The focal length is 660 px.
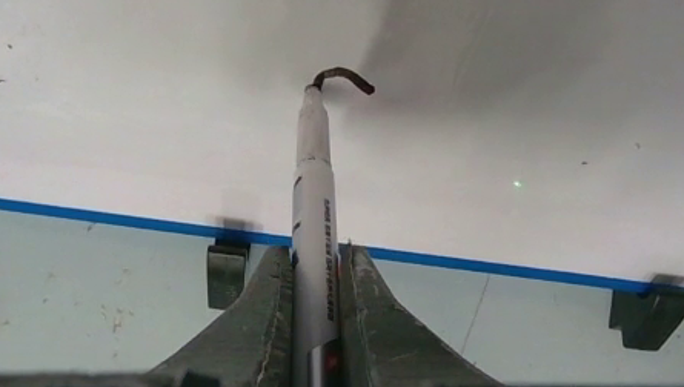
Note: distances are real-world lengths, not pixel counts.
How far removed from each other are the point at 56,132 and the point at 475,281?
15.9 cm

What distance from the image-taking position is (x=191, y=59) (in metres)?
0.174

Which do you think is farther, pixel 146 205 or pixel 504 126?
pixel 146 205

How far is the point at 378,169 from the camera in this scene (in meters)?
0.201

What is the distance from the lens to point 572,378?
0.845ft

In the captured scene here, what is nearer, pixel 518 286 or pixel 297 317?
pixel 297 317

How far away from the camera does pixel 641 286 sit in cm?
23.1

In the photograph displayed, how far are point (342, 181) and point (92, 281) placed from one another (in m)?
0.113

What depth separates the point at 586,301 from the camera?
256 mm

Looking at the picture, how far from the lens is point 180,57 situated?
17.4 cm

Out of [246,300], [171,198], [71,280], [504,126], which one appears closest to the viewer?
[246,300]

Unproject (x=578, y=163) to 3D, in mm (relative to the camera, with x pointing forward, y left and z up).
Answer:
(191, -68, 9)

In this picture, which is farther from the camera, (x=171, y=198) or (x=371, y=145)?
(x=171, y=198)

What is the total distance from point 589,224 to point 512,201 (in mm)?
27

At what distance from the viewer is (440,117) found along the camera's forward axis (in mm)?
182

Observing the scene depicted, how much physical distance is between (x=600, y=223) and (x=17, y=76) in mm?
180

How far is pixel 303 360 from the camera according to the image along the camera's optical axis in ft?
0.351

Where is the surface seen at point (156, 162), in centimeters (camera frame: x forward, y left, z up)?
(20.8, 5.9, 1.0)

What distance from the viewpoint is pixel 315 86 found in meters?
0.177

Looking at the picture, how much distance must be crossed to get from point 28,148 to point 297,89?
0.094m

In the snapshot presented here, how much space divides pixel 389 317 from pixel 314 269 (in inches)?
1.14

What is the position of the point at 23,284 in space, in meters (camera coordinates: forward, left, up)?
(0.251, 0.123, -0.035)

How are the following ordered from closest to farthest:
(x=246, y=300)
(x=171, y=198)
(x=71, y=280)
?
1. (x=246, y=300)
2. (x=171, y=198)
3. (x=71, y=280)
